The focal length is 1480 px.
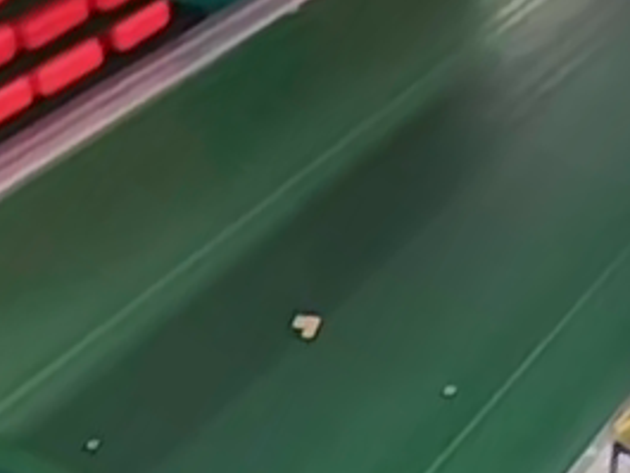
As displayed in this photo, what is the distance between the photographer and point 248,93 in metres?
0.782

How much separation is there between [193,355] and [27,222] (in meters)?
0.132

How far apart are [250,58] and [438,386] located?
218 millimetres

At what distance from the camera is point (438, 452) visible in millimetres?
854

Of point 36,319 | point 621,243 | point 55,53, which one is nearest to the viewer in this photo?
point 621,243

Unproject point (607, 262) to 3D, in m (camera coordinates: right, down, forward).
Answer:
(0.155, 0.014, 0.778)

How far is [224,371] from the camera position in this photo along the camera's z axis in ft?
2.736

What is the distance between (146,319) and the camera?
81.4cm

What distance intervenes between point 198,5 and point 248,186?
1.598 ft

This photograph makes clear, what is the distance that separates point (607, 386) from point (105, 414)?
0.921 ft

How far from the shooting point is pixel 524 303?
31.65 inches

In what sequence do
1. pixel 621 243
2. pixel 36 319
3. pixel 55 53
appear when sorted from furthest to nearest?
pixel 55 53 → pixel 36 319 → pixel 621 243

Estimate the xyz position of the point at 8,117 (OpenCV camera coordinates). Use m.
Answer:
(-0.219, -0.085, 1.088)

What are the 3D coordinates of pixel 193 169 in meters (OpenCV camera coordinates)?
(-0.067, -0.037, 0.832)

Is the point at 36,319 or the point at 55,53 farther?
the point at 55,53

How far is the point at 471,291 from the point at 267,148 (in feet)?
0.452

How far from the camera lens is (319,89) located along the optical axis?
0.773 m

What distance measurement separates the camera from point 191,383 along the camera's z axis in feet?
2.738

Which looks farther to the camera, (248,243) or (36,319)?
(36,319)

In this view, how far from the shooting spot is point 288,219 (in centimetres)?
77.4

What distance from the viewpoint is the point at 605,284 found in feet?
2.540

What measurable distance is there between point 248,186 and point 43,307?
6.45 inches
